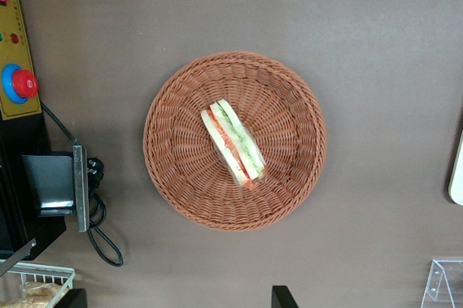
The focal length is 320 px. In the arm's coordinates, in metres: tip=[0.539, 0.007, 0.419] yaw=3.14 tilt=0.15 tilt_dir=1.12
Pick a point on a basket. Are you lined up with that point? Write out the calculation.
Basket: at (272, 101)
Spot straight below the gripper: (225, 158)
Error right in the picture ~ 0.073 m
Error up in the picture ~ 0.075 m
Picture right, in the arm's axes = (cos(yaw), sin(yaw)) = (cos(3.14), sin(3.14)) = (-1.000, 0.002)
Picture up, in the arm's axes = (-sin(yaw), cos(yaw)) = (-0.002, -1.000)
Move = error right * picture right + error up * picture up = 0.073 * (-1.000, 0.002) + 0.075 * (-0.002, -1.000) = (-0.073, -0.075) m
Goal = tip + move = (0.539, 0.007) + (-0.073, -0.075) = (0.466, -0.068) m
Length of the move = sqrt((-0.073)**2 + (-0.075)**2) = 0.105 m
Lined up (within 0.02 m)? 0.105 >= 0.02, so no
